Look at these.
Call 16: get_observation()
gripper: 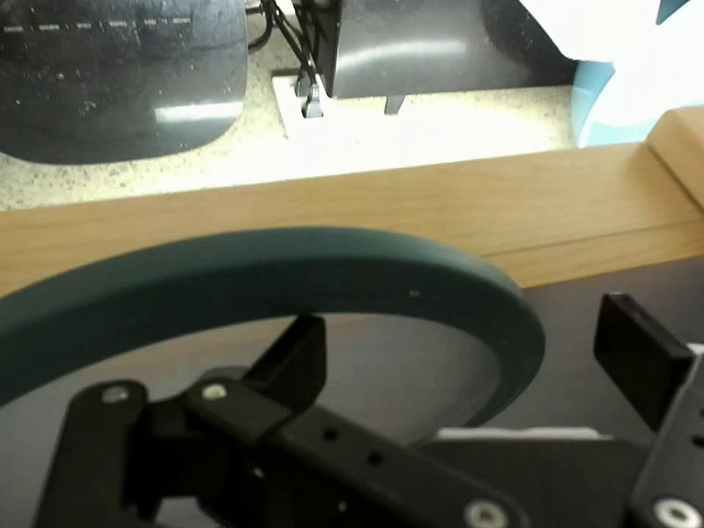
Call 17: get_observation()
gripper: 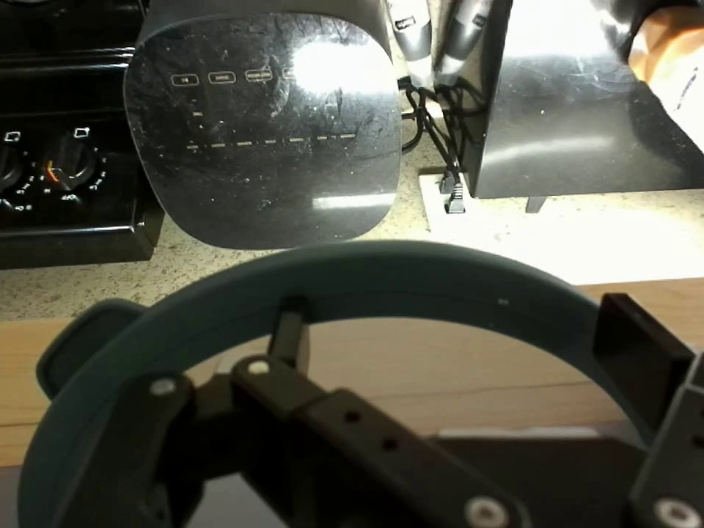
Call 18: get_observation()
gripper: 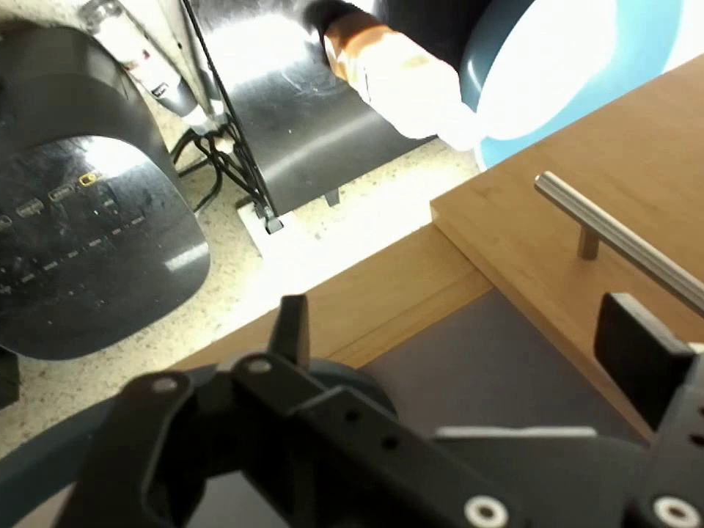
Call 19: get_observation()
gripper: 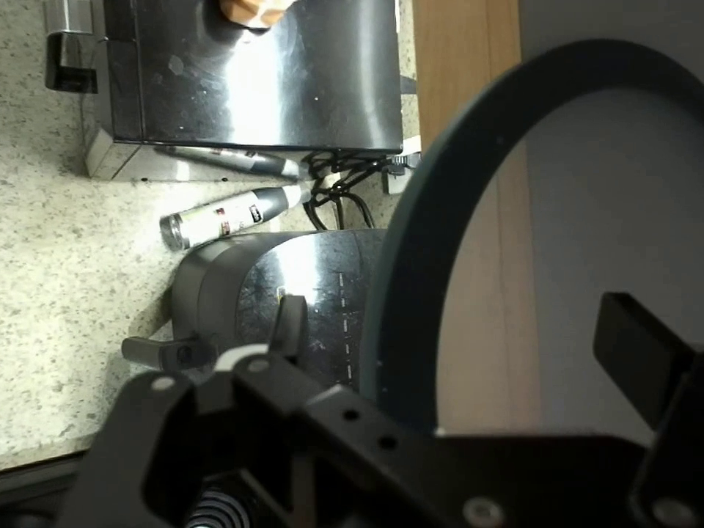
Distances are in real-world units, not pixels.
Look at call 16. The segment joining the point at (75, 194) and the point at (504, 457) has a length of 0.549 metres.
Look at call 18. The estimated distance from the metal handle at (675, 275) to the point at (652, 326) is 0.115 metres.
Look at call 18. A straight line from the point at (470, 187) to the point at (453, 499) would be 0.281 metres long.
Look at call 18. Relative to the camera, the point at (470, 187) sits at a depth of 0.333 metres.
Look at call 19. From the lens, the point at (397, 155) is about 0.646 metres away.
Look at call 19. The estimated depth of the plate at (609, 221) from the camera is 0.223 metres.
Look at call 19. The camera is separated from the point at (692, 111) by 0.239 metres.
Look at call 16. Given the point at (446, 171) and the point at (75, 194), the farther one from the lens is the point at (75, 194).
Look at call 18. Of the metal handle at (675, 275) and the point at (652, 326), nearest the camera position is the point at (652, 326).
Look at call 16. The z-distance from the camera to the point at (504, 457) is 0.089 metres.
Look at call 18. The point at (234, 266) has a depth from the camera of 0.747 metres.
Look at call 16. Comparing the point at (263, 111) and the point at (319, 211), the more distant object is the point at (263, 111).
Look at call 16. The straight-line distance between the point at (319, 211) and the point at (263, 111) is 0.481 metres.
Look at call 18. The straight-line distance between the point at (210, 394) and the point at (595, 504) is 0.073 metres.
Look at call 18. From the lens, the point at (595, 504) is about 0.079 metres away.
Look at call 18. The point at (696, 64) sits 0.359 metres from the camera.
